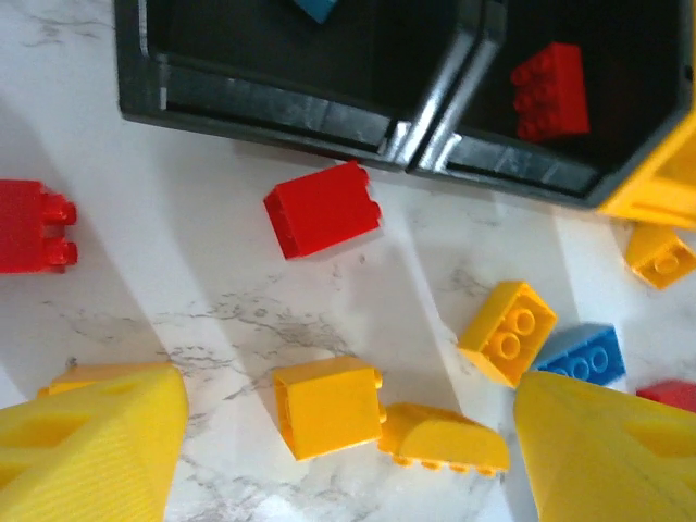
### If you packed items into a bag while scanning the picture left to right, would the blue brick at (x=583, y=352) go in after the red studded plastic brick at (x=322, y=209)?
Yes.

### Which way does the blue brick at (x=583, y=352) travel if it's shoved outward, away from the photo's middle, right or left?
Right.

